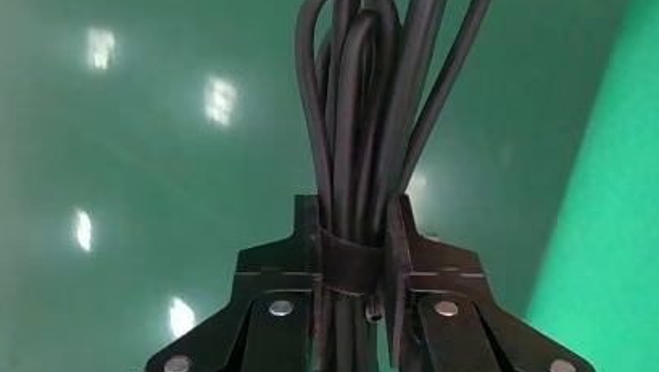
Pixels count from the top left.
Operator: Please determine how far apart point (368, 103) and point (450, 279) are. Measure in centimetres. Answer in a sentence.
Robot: From point (368, 103) to point (450, 279) it is 4.3 centimetres.
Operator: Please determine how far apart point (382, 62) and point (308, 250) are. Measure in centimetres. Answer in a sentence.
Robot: From point (382, 62) to point (308, 250) it is 4.3 centimetres.
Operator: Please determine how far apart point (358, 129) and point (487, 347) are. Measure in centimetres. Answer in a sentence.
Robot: From point (358, 129) to point (487, 347) it is 5.9 centimetres.
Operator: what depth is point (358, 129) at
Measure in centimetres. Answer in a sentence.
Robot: In this image, the depth of point (358, 129) is roughly 15.3 centimetres.
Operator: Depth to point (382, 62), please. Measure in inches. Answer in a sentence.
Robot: Point (382, 62) lies at roughly 5.9 inches from the camera.
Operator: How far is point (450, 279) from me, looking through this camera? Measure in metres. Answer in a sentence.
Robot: Seen from the camera, point (450, 279) lies at a depth of 0.134 metres.
